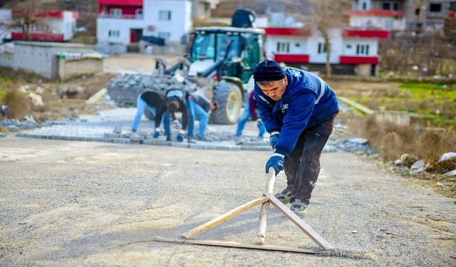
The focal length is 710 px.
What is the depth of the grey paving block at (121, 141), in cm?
1416.4
